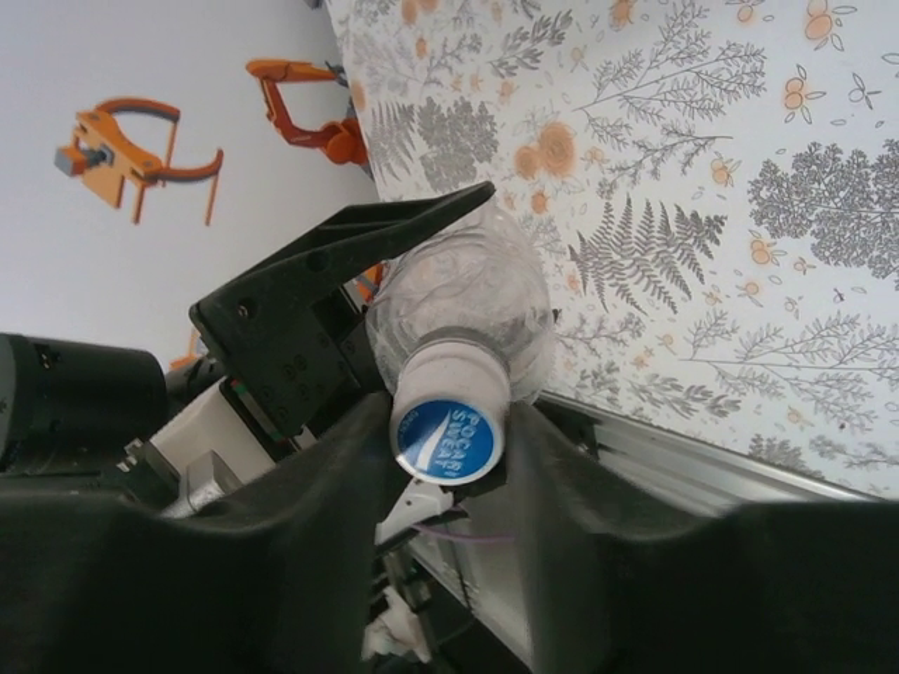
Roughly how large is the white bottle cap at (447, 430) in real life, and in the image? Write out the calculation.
Physical size ~ 3.7 cm
Edge pixels: (440, 483), (460, 341)
Size in the image = sqrt((460 - 440)**2 + (483 - 341)**2) = 143 px
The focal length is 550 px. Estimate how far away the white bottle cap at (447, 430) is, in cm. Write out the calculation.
Depth = focal length * physical size / size in the image = 550 * 3.7 / 143 = 14.2 cm
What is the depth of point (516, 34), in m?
0.468
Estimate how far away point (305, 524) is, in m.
0.067
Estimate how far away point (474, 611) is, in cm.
111.0
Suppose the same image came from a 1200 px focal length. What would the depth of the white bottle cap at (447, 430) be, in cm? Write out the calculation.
Depth = focal length * physical size / size in the image = 1200 * 3.7 / 143 = 31.0 cm
